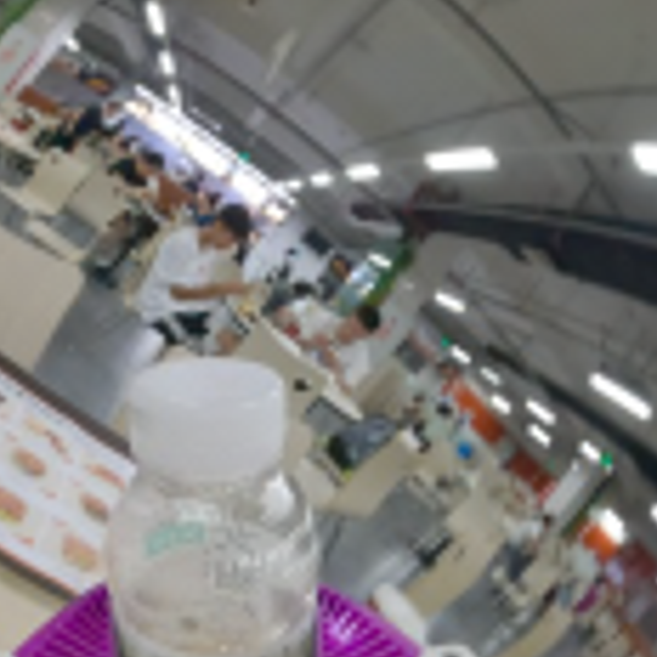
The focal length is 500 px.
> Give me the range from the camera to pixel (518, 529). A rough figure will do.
507 centimeters
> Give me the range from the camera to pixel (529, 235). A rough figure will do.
496 centimeters
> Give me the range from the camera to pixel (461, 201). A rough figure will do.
648 centimeters
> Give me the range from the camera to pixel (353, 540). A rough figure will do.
354 centimeters
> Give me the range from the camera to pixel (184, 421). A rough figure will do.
9 centimeters
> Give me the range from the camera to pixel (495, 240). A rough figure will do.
565 centimeters
